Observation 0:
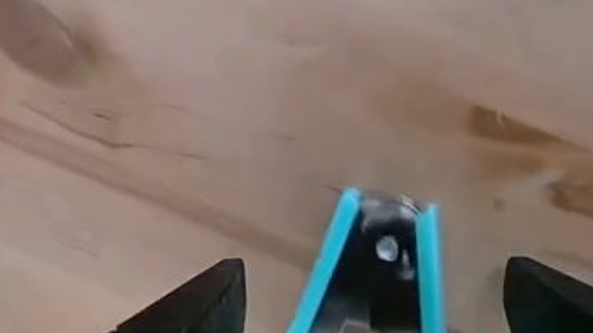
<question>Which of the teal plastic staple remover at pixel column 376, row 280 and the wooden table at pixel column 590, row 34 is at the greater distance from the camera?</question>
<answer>the teal plastic staple remover</answer>
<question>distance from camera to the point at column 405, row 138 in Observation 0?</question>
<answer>~11.3 centimeters</answer>
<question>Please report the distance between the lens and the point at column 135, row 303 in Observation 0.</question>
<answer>~15.5 centimeters</answer>
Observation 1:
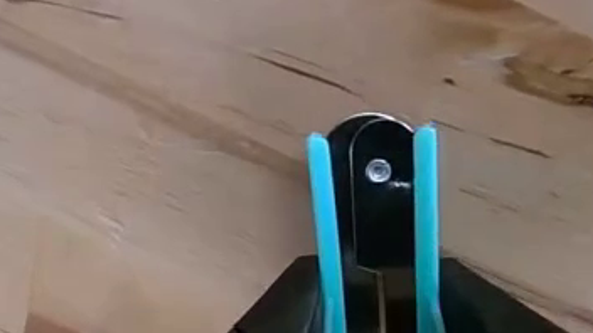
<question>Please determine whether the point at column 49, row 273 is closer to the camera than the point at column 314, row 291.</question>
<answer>no</answer>
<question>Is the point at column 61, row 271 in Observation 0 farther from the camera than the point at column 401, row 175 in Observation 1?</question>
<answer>yes</answer>
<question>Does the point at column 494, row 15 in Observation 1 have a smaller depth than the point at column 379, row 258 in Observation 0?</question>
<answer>yes</answer>
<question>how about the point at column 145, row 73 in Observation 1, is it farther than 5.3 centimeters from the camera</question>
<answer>yes</answer>
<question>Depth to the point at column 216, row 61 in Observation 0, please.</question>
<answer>~12.2 centimeters</answer>
